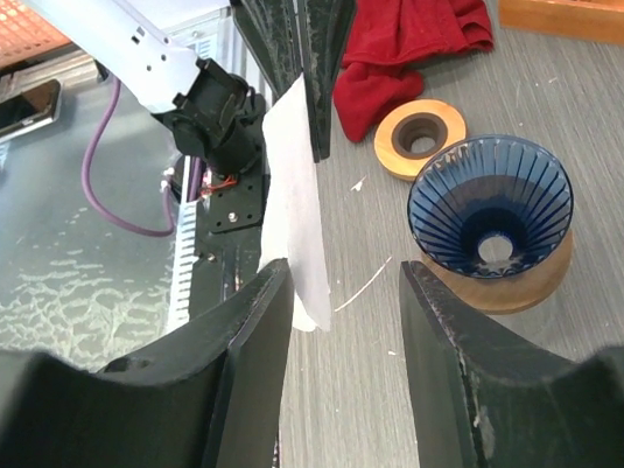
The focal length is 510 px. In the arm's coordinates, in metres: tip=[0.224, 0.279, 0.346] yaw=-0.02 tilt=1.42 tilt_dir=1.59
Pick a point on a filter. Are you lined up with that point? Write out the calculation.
Filter: pixel (492, 191)
Where the gripper would land if lowered straight down: (452, 426)
Offset right in the image ≈ 0.055 m
Offset up in the image ≈ 0.123 m
Image right, in the arm's axes = (cos(yaw), sin(yaw)) = (cos(-0.02), sin(-0.02)) = (1.000, -0.020)
Image up, in the arm's axes = (-sin(yaw), cos(yaw)) = (0.020, 1.000)
Move = offset right · image right + offset up · image up = 0.055 · (1.000, -0.020) + 0.123 · (0.020, 1.000) = (0.057, 0.122) m
Target = tip + move = (0.224, 0.279) + (0.057, 0.122) = (0.281, 0.401) m
Distance to move = √(0.057² + 0.122²) = 0.135 m
Lined up (within 0.02 m)? 0.135 ≥ 0.02, so no
